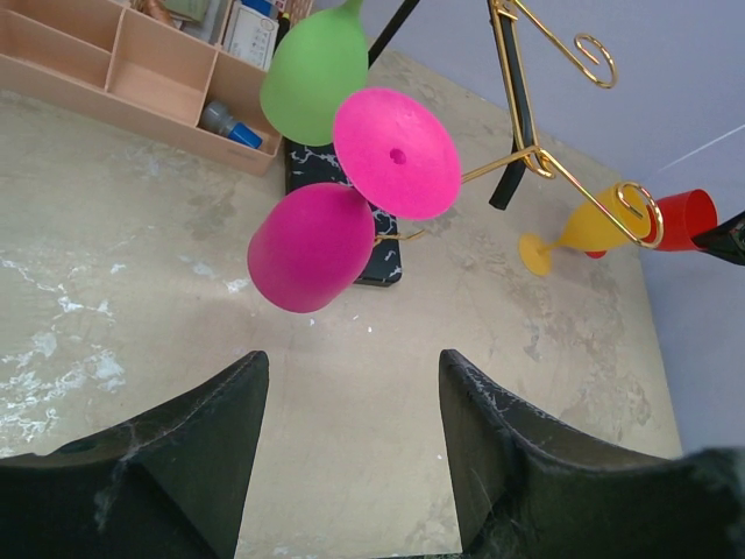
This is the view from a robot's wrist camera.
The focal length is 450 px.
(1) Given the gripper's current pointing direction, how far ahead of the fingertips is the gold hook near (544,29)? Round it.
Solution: 12 inches
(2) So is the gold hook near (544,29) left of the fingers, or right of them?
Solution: right
